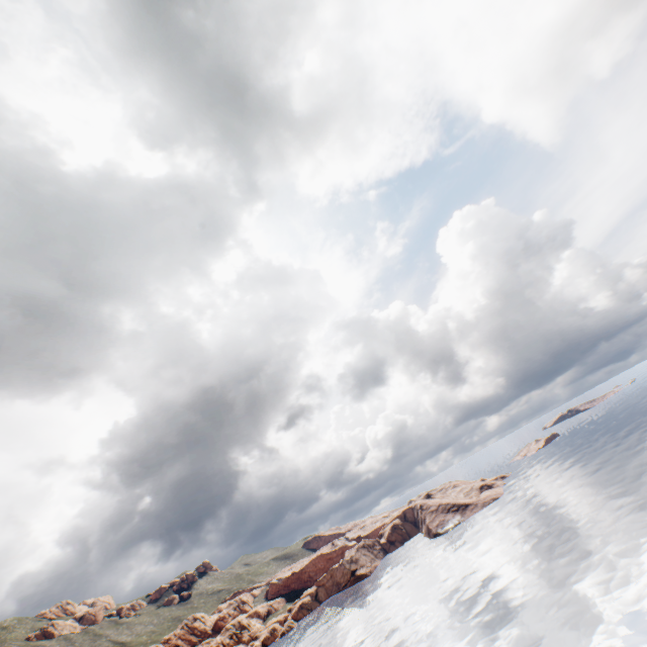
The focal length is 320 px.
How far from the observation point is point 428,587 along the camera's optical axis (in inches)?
2771

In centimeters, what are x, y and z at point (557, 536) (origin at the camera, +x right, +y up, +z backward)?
(4295, -3906, -5938)

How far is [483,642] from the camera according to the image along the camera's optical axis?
137 ft

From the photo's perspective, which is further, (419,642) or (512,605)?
(419,642)

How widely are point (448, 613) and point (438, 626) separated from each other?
3.48 metres

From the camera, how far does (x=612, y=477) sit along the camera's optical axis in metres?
72.2

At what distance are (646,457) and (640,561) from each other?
46.3 metres

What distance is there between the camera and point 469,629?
153ft

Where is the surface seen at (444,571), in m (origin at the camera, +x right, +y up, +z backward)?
(27.77, -57.06, -74.38)

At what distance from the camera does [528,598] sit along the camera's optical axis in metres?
45.6

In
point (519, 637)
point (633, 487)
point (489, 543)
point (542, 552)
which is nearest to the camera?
point (519, 637)

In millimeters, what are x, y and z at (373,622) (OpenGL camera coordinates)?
(10683, -63775, -69062)

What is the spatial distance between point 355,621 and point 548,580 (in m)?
50.1

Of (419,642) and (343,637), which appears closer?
(419,642)

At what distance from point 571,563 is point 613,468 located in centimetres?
4387

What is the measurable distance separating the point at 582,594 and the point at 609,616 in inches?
251

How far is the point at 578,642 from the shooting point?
33250 millimetres

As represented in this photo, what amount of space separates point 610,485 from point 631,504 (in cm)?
1582

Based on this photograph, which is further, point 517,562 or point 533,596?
point 517,562

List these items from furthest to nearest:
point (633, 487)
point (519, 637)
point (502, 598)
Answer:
point (633, 487), point (502, 598), point (519, 637)

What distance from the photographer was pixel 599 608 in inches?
1425

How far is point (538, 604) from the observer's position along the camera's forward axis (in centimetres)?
4319

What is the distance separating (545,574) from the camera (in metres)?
49.1
